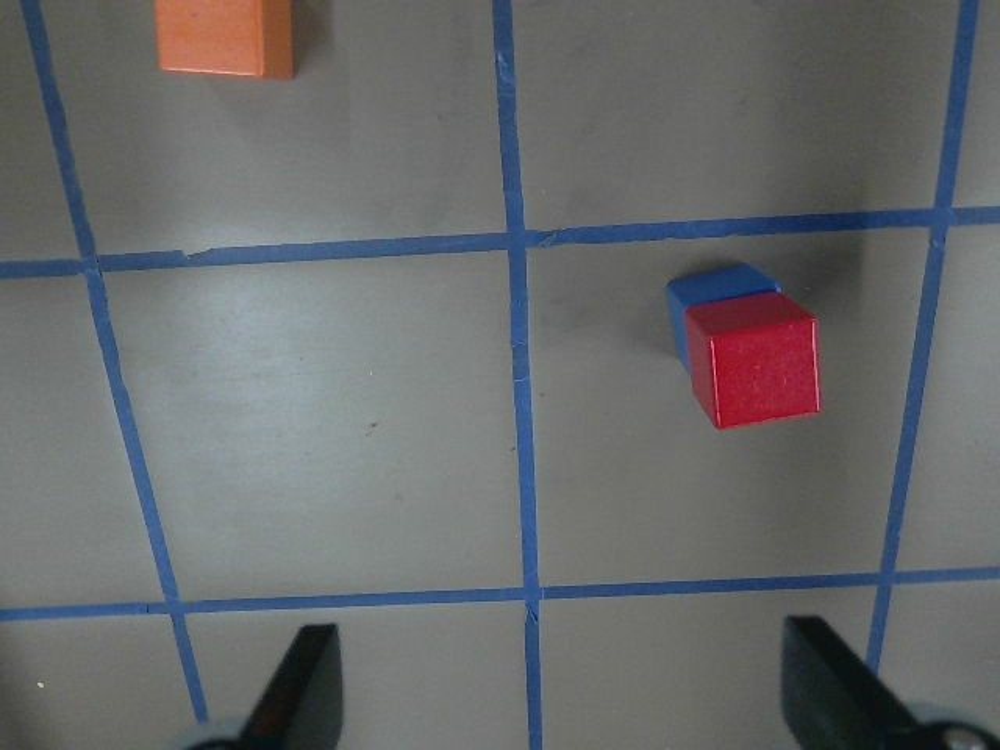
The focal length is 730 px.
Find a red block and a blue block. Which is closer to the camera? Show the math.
Red block: at (755, 344), depth: about 32.9 cm
Blue block: at (735, 282), depth: about 38.7 cm
Compare the depths: 32.9 < 38.7
Answer: red block
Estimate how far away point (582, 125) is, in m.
0.388
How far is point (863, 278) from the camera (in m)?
0.415
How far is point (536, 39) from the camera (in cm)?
37.4
